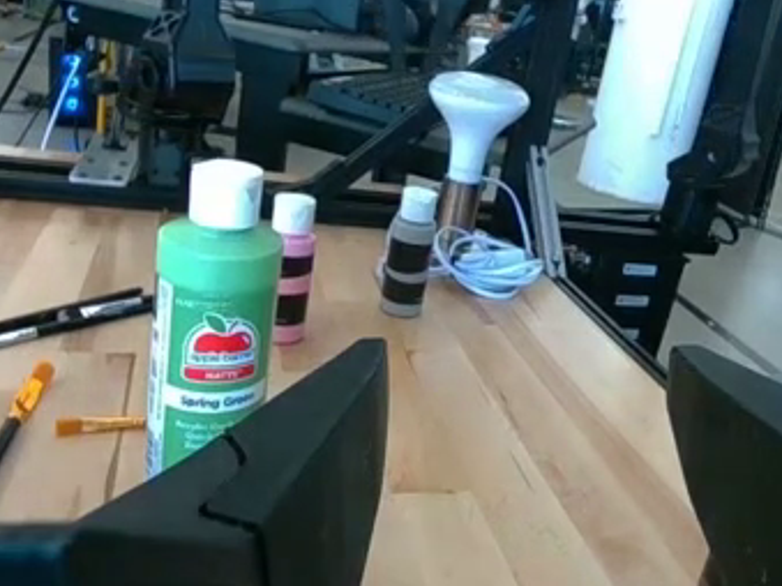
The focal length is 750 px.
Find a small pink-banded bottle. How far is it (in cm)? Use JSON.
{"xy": [296, 208], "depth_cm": 50.1}
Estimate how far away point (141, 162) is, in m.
0.68
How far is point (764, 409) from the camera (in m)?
0.08
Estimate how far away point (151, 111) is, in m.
0.66
